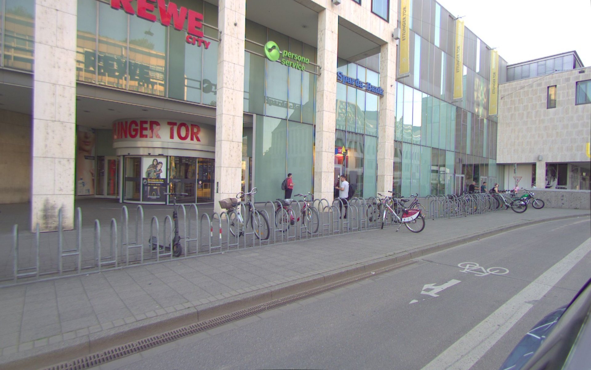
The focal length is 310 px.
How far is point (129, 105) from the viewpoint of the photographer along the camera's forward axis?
12.6 metres

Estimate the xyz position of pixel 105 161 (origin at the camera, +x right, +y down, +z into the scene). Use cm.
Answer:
(-1159, -118, 1900)

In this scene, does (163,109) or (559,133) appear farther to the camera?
(559,133)

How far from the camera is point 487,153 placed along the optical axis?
1437 inches

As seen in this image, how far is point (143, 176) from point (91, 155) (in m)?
6.12

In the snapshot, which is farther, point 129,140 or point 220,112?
point 129,140

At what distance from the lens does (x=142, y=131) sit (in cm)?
1494

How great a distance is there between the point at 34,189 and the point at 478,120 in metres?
46.5

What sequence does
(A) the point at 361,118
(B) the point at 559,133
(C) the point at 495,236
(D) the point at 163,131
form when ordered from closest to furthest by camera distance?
(C) the point at 495,236
(D) the point at 163,131
(A) the point at 361,118
(B) the point at 559,133

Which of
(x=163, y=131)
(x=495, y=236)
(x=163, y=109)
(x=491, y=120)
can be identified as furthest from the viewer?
(x=491, y=120)

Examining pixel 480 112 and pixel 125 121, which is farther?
pixel 480 112

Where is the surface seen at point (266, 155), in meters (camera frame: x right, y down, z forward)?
(-1.32, -1.31, 16.06)

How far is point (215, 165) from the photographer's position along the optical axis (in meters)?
11.1

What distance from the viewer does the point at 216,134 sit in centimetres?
1110

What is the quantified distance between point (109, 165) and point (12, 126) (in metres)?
6.17

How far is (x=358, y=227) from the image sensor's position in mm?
10027

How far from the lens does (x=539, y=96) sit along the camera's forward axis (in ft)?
118

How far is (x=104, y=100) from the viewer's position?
1195 cm

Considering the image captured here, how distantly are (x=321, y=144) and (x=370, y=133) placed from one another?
8736 millimetres

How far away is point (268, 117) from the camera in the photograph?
634 inches

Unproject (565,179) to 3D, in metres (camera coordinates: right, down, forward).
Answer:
(32.77, -0.21, 36.53)

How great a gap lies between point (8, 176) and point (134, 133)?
19.1 ft

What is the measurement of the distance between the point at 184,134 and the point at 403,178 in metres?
17.1
